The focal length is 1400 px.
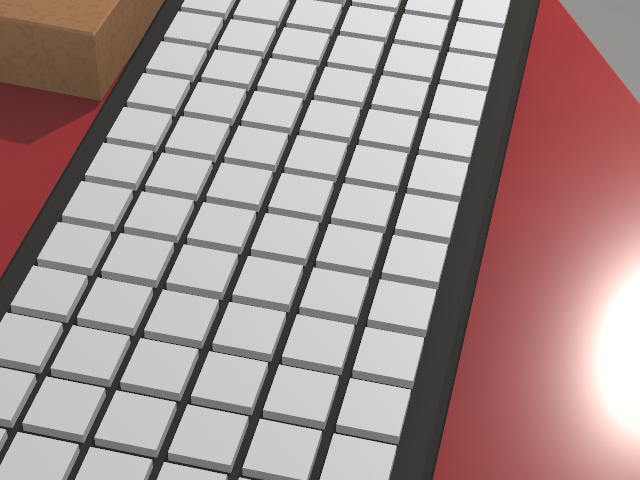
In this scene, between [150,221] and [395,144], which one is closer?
[150,221]

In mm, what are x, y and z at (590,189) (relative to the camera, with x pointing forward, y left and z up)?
(449, -87, 16)

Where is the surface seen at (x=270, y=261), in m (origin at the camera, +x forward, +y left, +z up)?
(0.394, 0.014, -0.006)

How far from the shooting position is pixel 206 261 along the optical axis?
0.39 meters

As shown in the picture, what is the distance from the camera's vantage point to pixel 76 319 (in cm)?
38.0

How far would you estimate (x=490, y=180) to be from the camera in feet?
1.40

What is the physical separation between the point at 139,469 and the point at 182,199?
100 millimetres

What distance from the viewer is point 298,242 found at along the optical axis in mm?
400

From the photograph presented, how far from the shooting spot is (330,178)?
0.42 metres

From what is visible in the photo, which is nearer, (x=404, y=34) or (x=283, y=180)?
(x=283, y=180)

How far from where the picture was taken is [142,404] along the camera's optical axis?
0.35m

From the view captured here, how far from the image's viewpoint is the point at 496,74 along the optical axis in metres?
0.47

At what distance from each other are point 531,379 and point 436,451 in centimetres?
4.9

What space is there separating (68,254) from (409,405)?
10.7 cm

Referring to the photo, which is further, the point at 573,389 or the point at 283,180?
the point at 283,180

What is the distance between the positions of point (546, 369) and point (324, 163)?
93mm

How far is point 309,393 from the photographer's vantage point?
1.174 feet
